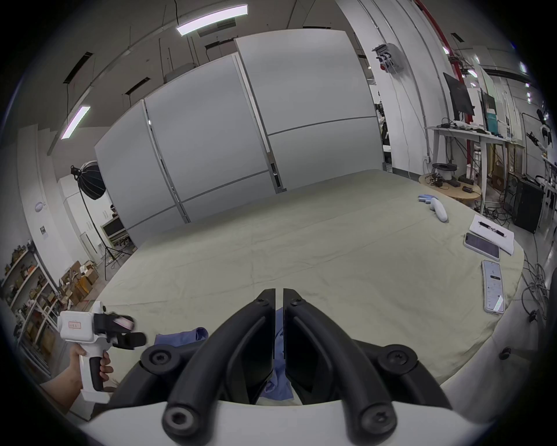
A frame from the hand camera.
more distant of point column 209, row 267 / point column 303, row 194 = Point column 303, row 194
point column 262, row 83 camera distance = 110.0 centimetres
distance from camera to point column 234, row 216 = 99.5 centimetres
